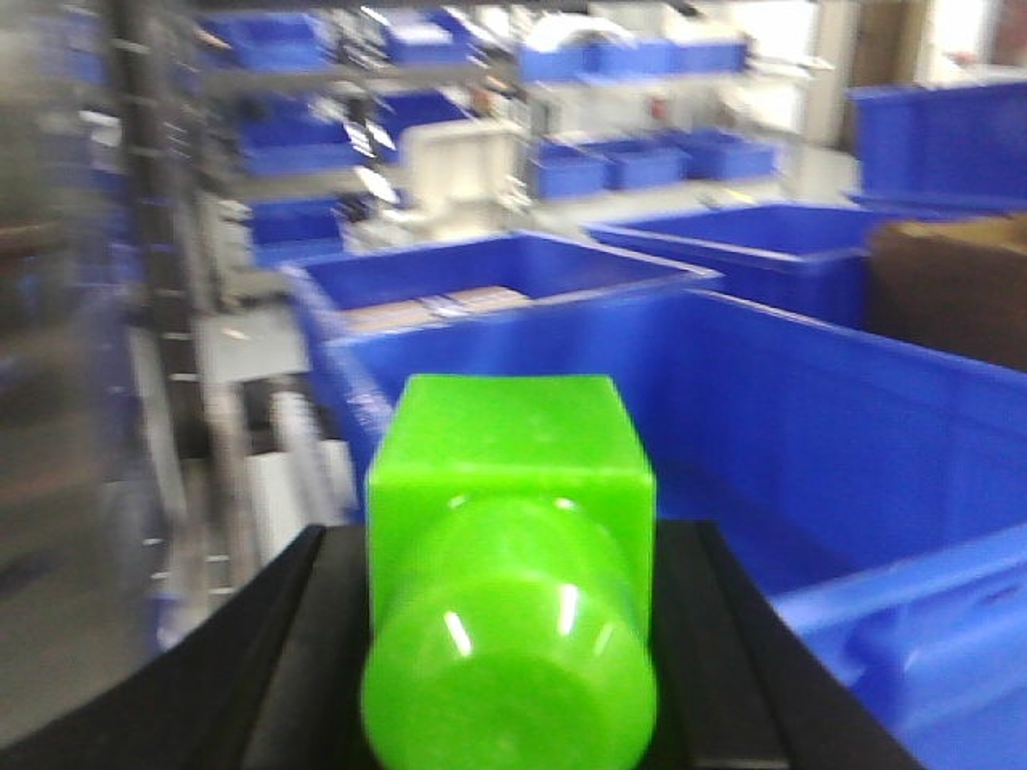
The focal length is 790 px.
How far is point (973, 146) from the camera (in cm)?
106.9
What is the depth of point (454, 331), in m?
0.625
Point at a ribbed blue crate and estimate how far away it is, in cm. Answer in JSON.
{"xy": [851, 457], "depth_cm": 52.4}
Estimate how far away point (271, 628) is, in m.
0.089
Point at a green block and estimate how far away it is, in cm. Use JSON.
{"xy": [511, 488], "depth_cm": 9.1}
